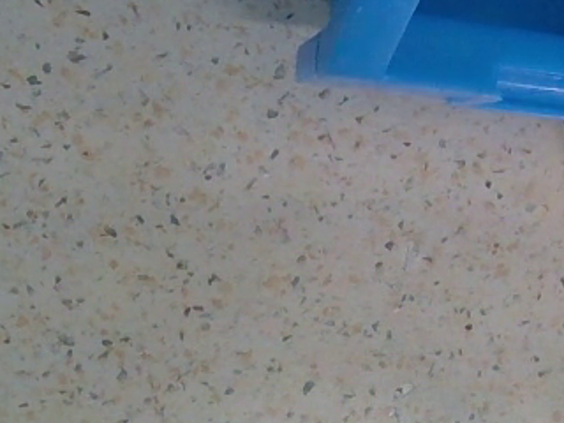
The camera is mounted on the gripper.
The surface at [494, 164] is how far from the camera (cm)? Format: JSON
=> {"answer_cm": 20.8}
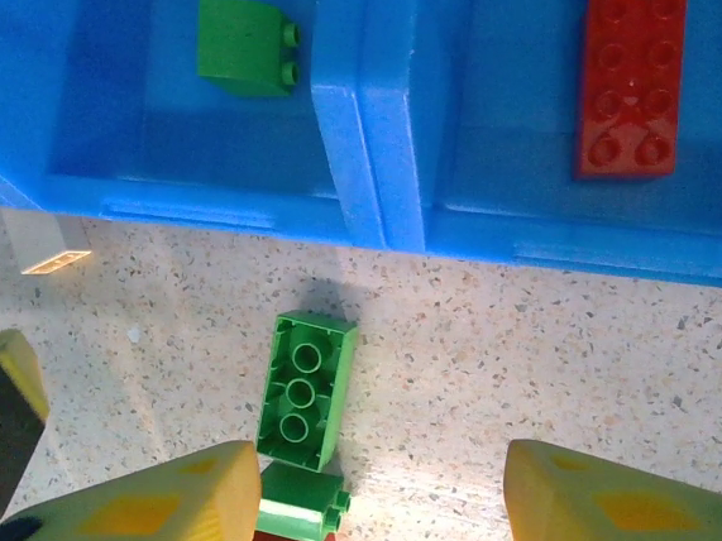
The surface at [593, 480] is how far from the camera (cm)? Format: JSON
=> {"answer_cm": 7.1}
